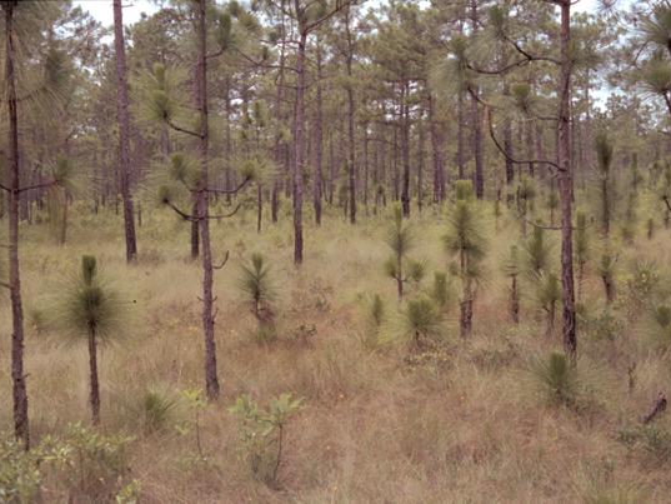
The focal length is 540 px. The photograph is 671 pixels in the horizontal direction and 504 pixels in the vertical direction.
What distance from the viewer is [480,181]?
720 inches

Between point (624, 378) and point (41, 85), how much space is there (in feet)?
15.7

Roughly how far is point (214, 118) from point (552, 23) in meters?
13.7

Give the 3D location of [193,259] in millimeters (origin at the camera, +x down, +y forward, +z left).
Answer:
(163, 11717, 3102)

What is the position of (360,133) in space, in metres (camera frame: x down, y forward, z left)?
(-7.27, 33.01, -1.53)

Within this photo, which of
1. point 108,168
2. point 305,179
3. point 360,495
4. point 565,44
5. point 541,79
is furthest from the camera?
point 108,168

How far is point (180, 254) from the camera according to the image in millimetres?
12596

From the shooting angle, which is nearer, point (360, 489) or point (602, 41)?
point (360, 489)

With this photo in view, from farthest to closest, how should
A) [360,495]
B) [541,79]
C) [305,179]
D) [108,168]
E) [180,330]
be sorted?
1. [108,168]
2. [305,179]
3. [541,79]
4. [180,330]
5. [360,495]

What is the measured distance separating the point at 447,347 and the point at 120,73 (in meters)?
8.58

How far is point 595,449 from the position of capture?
11.1 feet

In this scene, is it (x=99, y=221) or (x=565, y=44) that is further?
(x=99, y=221)

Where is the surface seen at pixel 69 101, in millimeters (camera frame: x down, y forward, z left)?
(-917, 3286, 1627)

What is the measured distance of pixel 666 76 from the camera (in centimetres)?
388

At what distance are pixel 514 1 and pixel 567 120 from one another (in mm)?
1257

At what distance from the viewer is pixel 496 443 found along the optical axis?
11.4 ft

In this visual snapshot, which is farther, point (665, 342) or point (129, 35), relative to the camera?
point (129, 35)

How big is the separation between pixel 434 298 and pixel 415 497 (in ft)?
10.2

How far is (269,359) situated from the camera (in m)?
5.25

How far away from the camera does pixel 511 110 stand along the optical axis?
4.20 metres

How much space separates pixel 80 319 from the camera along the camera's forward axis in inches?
143

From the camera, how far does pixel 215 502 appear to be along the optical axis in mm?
2924

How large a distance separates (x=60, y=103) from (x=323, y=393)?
9.35 feet
